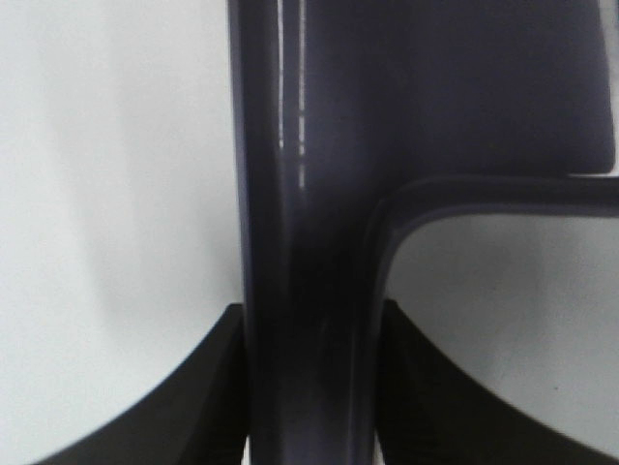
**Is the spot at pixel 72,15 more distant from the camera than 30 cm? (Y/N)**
N.

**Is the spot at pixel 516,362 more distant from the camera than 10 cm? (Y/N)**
Y.

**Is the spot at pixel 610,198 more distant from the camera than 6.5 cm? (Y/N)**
Y.

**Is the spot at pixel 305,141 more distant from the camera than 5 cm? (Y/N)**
Y.

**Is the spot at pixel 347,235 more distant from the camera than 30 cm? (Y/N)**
N.

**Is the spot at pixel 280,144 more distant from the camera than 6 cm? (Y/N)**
Y.

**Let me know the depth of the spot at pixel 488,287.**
13.4 cm.

